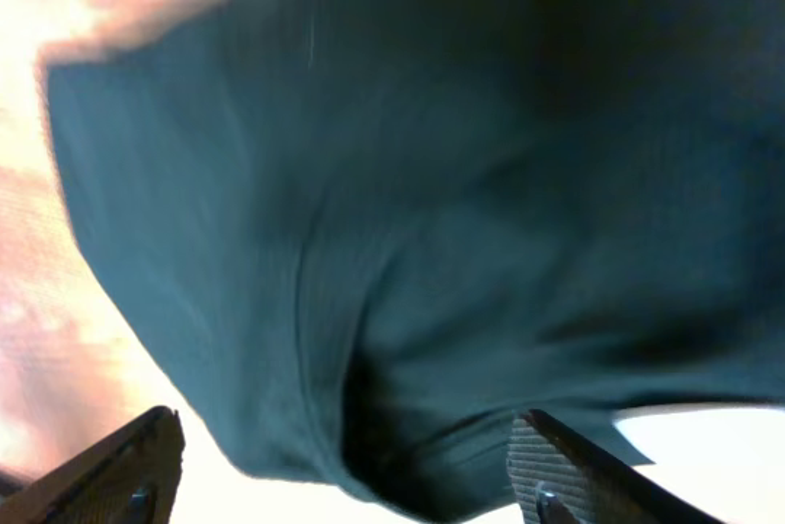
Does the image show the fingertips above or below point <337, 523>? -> above
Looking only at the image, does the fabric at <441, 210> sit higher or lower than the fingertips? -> higher
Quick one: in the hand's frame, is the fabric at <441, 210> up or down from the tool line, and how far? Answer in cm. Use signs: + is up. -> 2.0
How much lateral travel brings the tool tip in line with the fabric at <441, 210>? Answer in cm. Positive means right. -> 3.2
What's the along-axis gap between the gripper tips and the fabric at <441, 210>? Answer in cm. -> 8.2
